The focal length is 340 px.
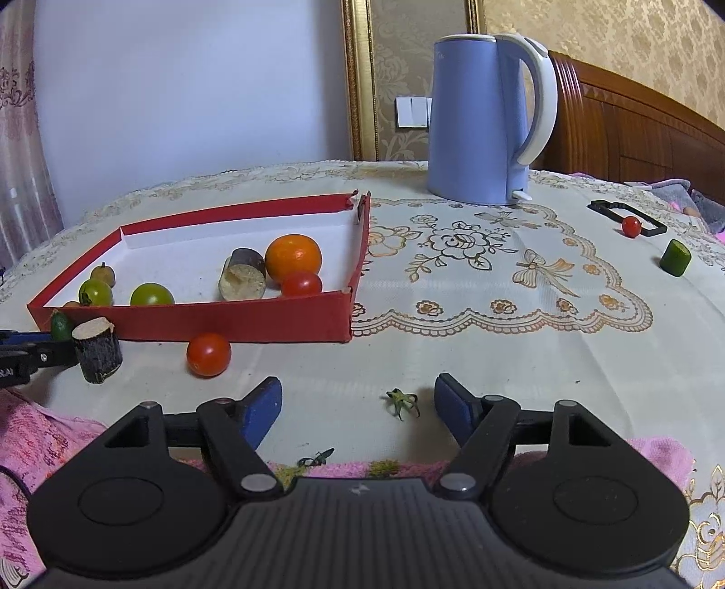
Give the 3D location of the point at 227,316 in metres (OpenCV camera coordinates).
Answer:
(-0.076, 0.008, 0.186)

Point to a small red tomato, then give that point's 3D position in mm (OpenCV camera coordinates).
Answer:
(631, 225), at (331, -94, 305)

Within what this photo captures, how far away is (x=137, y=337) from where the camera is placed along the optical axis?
0.203m

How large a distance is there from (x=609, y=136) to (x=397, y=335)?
112.7 centimetres

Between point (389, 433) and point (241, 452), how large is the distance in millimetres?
91

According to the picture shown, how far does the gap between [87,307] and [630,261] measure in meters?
0.484

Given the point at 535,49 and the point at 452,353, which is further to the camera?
the point at 535,49

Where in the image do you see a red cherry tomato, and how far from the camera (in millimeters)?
(209, 354), 173 millimeters

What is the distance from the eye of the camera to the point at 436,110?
1.284 feet

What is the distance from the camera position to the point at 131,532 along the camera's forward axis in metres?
0.036

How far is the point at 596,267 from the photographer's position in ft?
0.838

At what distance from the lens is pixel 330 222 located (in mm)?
343

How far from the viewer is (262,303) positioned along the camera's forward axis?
0.180 meters

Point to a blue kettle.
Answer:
(485, 123)

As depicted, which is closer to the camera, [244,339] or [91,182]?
[244,339]

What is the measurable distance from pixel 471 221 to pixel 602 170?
2.871 ft

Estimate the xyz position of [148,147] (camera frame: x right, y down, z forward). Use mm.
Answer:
(-702, -521, 882)

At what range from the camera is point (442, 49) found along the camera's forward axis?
335 millimetres

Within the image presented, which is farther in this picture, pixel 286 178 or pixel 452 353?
pixel 286 178

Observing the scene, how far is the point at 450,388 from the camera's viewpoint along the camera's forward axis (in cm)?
11.8
